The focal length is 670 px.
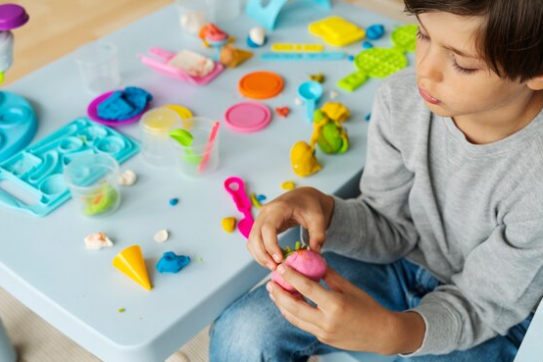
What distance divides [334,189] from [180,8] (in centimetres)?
48

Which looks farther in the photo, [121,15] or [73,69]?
[121,15]

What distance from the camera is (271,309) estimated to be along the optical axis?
2.85 feet

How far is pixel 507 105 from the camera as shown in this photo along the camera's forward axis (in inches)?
30.2

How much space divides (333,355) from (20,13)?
610mm

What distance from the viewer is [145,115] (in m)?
0.96

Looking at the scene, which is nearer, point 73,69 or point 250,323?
point 250,323

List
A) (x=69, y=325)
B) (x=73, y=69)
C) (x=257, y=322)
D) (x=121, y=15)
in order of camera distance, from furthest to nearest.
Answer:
(x=121, y=15) → (x=73, y=69) → (x=257, y=322) → (x=69, y=325)

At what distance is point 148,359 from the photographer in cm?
70

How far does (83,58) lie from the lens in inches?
40.1

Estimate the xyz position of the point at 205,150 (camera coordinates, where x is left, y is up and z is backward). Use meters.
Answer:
(0.09, 0.04, -0.88)

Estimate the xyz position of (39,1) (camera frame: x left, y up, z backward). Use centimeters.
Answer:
(78, 60, -221)

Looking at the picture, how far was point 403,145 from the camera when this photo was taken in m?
0.87

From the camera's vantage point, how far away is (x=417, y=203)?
902 millimetres

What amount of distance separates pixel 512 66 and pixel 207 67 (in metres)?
0.52

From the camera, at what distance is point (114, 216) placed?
0.83 metres

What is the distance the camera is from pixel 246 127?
0.96 meters

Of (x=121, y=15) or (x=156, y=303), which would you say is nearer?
(x=156, y=303)

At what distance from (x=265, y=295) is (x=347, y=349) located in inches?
5.8

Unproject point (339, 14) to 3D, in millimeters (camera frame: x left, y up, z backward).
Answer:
(-126, 309, -1234)

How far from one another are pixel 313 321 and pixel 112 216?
289 millimetres

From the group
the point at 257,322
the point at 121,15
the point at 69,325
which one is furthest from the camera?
the point at 121,15

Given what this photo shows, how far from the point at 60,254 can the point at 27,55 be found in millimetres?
1353
